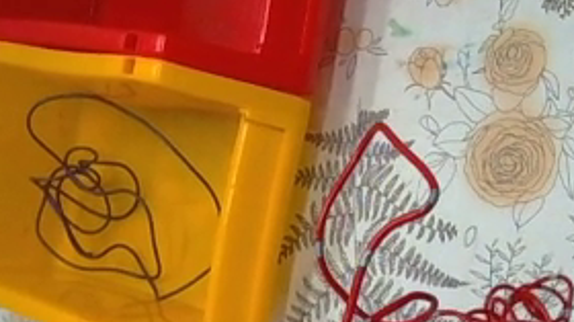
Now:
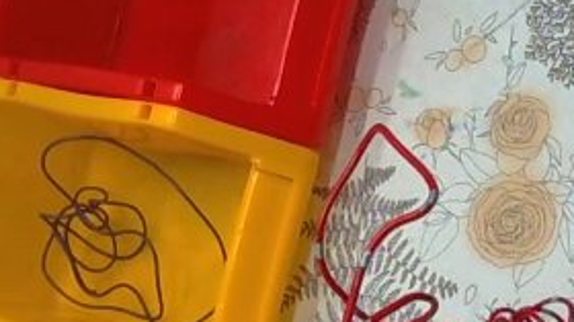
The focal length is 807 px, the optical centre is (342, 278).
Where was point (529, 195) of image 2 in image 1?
[527, 132]
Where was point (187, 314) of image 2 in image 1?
[185, 272]
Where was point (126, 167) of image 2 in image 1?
[115, 123]
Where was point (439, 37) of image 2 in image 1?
out of view
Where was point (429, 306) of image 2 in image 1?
moved
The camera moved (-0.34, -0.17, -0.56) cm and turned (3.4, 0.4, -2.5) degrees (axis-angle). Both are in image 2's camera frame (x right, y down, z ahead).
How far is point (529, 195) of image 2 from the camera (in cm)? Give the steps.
Match in image 1: (527, 132)
Lens distortion: small
Corrected for the turn = (527, 132) rotated by (-3.4, -0.4, 2.5) degrees = (525, 189)
Disparity in y = 189 - 195 = -6 px, too small to triangulate
Estimated depth ≈ 33.9 cm
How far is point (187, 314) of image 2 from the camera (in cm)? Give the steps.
Match in image 1: (185, 272)
Lens distortion: small
Corrected for the turn = (185, 272) rotated by (-3.4, -0.4, 2.5) degrees = (178, 313)
Disparity in x = 178 - 187 = -9 px, too small to triangulate
Estimated depth ≈ 41.4 cm
